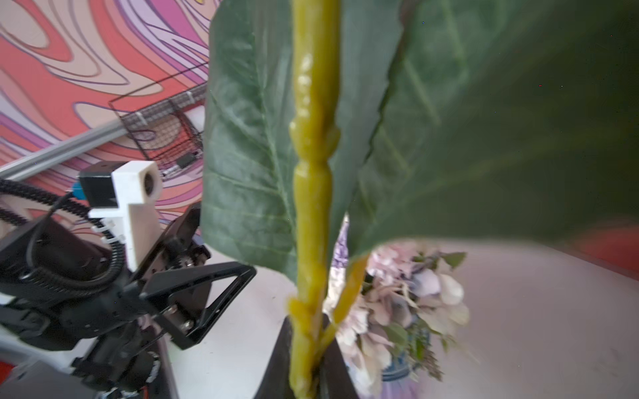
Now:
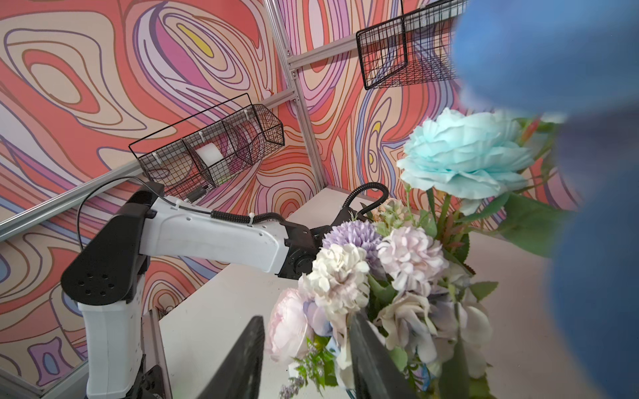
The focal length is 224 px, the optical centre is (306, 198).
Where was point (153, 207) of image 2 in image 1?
moved
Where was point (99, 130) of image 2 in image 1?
[73, 82]
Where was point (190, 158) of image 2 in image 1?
[178, 120]
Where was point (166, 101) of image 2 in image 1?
[150, 54]
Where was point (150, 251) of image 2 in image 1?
moved
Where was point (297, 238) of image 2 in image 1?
moved
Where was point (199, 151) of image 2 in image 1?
[188, 113]
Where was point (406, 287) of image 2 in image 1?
moved
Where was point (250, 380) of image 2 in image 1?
on the gripper
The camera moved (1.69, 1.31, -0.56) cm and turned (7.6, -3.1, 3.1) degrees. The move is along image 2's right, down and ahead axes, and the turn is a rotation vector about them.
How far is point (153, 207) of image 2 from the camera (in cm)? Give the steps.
Match in image 1: it moved, so can't triangulate
Depth: about 26.3 cm
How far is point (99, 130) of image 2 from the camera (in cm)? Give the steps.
Match in image 1: (73, 82)
Lens distortion: small
With the camera's turn undone = (73, 82) rotated by (-7.6, 3.1, -3.1) degrees = (103, 133)
Disparity in x = 103 - 99 = 4 px, too small to triangulate
Depth: about 53.8 cm
